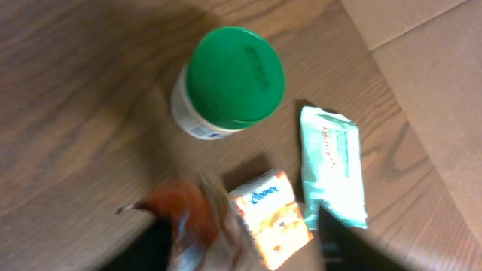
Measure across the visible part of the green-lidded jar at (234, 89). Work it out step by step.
Physical size ≈ 6.5 cm
Opposite edges: (188, 63), (273, 112)
Size in pixels = √((273 - 188)² + (112 - 63)²) = 98 px
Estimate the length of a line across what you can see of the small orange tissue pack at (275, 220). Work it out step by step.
Physical size ≈ 7.4 cm
Opposite edges: (256, 180), (292, 255)
Size in pixels = √((292 - 256)² + (255 - 180)²) = 83 px
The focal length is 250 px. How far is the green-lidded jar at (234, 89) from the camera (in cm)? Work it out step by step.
Depth = focal length · physical size / size in pixels = 250 · 6.5 / 98 = 16.6 cm
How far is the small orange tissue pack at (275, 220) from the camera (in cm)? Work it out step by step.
Depth = focal length · physical size / size in pixels = 250 · 7.4 / 83 = 22.3 cm
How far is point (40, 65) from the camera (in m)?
0.19
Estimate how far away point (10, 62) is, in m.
0.18
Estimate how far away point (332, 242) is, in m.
0.07
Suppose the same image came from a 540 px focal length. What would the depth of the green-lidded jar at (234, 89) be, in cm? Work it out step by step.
Depth = focal length · physical size / size in pixels = 540 · 6.5 / 98 = 35.8 cm
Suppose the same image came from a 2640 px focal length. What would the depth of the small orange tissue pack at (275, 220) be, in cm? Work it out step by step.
Depth = focal length · physical size / size in pixels = 2640 · 7.4 / 83 = 235.4 cm
